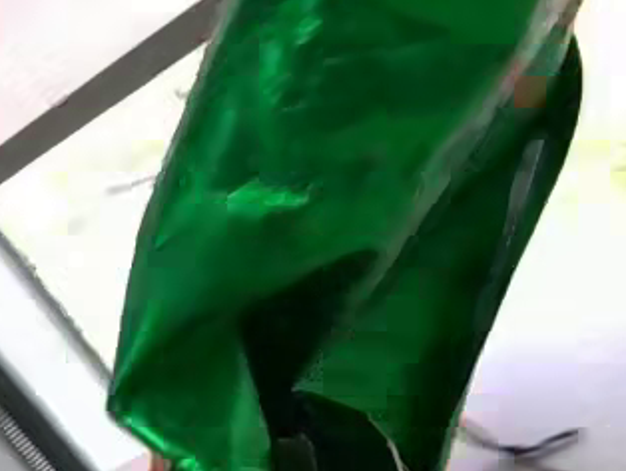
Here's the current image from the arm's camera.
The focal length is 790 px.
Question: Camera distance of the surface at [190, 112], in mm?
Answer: 79 mm

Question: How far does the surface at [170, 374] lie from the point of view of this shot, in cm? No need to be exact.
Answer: 7 cm

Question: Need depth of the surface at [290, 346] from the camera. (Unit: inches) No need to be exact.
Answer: 3 in

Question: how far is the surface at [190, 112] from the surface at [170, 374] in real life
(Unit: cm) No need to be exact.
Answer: 3 cm

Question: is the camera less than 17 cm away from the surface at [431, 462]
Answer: yes

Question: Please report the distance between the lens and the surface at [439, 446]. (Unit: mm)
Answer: 125 mm

